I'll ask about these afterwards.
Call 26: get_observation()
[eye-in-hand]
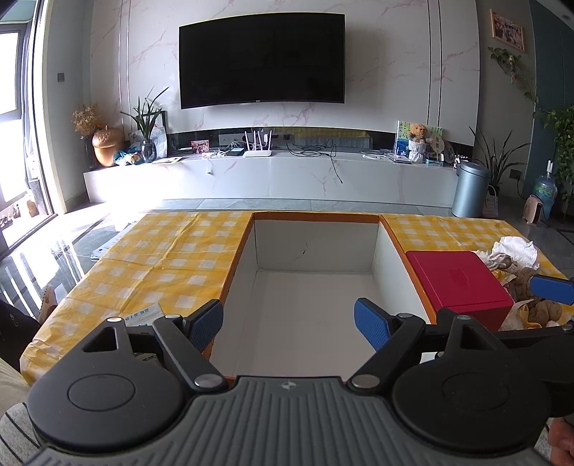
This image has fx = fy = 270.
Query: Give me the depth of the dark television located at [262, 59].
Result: 60.3 inches.
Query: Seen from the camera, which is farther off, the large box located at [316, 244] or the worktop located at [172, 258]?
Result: The worktop.
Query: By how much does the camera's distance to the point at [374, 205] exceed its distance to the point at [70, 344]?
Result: 59.0 inches.
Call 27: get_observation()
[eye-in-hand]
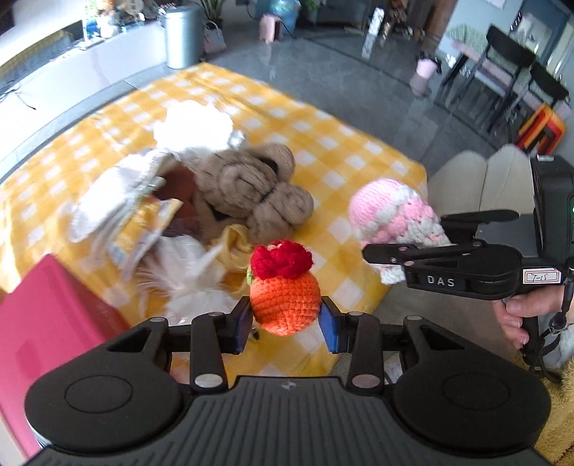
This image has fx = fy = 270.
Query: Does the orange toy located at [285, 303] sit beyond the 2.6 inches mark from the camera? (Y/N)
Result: Y.
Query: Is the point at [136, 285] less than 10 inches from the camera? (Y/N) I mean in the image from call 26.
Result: N.
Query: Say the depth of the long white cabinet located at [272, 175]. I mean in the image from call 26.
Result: 70.9 inches.
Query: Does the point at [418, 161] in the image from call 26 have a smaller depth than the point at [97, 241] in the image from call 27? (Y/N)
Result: N.
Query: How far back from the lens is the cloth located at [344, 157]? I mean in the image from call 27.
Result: 15.8 inches.
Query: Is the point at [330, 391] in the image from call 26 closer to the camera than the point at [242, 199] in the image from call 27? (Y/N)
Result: Y.
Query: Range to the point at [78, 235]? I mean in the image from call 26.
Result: 58.2 inches.
